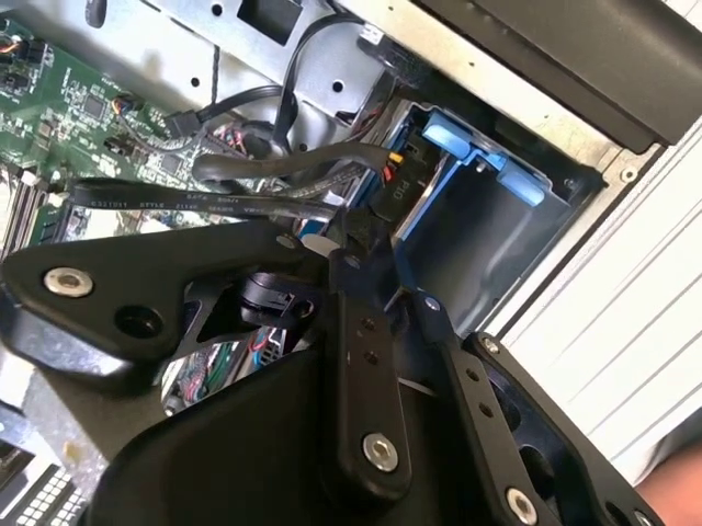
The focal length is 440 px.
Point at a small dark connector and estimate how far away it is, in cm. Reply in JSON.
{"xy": [183, 123], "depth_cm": 25.7}
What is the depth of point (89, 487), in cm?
6.1
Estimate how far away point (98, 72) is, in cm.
27.4
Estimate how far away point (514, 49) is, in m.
0.12
